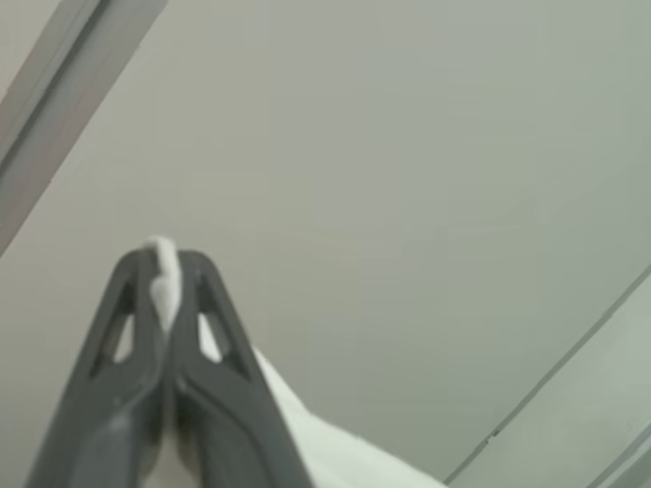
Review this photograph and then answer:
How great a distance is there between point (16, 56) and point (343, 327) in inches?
22.71

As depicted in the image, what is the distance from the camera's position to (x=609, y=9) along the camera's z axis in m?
0.893

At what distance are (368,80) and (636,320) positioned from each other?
71.5 cm

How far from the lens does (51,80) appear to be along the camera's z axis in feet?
1.731

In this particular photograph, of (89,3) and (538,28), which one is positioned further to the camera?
(538,28)

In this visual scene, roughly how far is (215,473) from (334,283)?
811 millimetres

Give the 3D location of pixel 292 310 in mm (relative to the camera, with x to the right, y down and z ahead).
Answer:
(-41, 82, 861)

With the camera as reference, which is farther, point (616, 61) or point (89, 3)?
point (616, 61)

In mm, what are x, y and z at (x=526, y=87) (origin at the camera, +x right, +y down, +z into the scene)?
(238, -190, 882)

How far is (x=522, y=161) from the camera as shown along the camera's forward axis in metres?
0.969

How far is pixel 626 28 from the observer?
3.060 ft

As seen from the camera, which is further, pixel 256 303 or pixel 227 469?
pixel 256 303

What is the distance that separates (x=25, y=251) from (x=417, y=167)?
1.538 ft

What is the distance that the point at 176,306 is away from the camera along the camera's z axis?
91mm

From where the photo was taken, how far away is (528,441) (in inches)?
51.32

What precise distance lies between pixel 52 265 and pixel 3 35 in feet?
0.748

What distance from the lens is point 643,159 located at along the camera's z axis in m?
1.138

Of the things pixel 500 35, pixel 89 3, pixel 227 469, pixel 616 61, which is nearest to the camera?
pixel 227 469

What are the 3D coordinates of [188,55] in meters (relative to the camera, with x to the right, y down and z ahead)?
(-0.117, -0.166, 0.583)

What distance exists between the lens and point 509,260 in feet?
3.504

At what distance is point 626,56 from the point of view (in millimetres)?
967

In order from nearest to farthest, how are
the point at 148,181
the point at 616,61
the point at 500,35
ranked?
the point at 148,181 < the point at 500,35 < the point at 616,61

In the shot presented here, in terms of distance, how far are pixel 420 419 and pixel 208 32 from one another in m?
0.814
